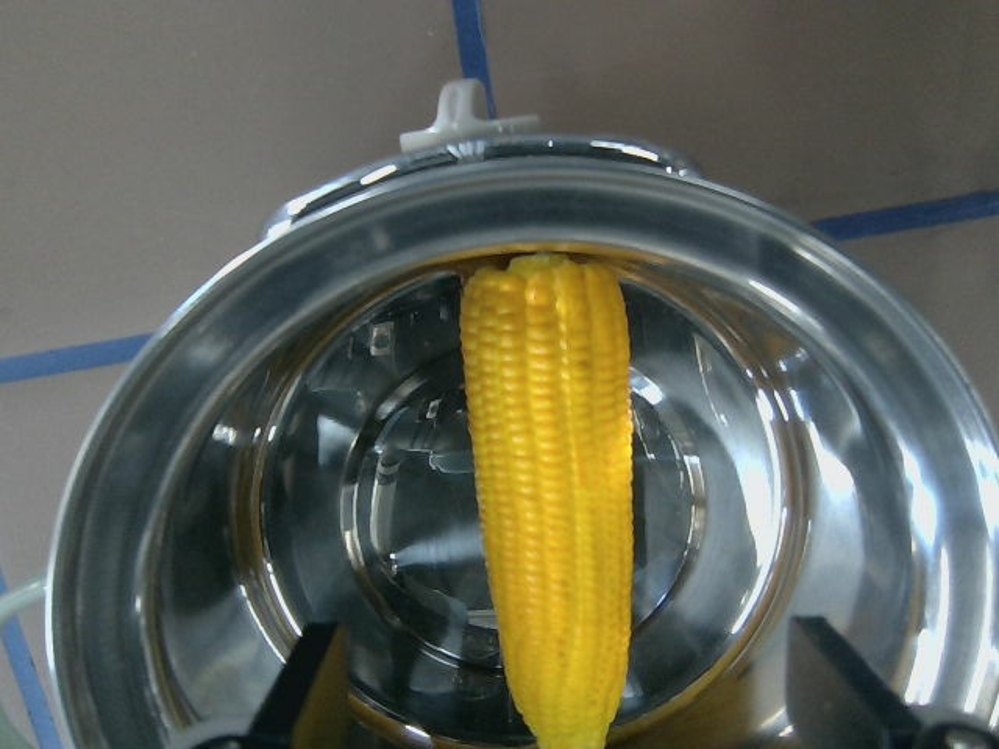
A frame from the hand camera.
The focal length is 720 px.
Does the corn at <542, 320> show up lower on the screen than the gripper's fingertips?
No
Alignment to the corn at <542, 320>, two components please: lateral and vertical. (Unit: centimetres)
0.2 cm to the left, 6.9 cm up
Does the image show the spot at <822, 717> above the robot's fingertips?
No
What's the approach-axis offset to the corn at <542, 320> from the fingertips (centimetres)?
About 4.5 cm
